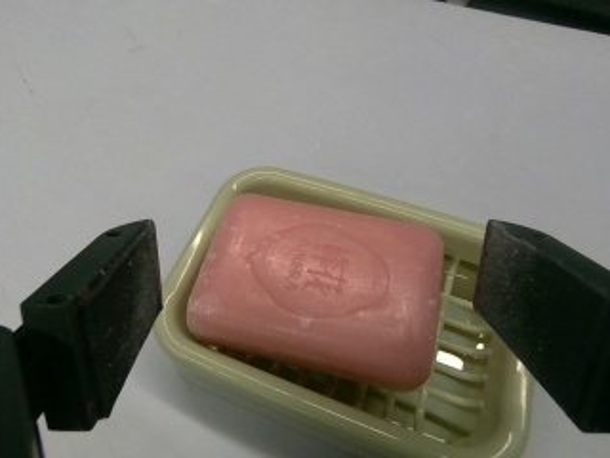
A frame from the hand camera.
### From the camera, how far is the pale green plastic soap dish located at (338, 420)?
12.1 cm from the camera.

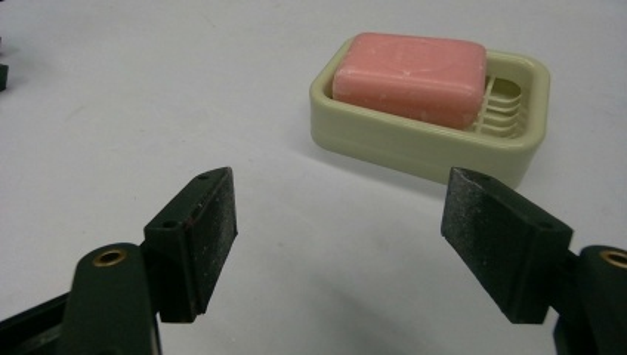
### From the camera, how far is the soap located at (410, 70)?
16.6 cm from the camera.

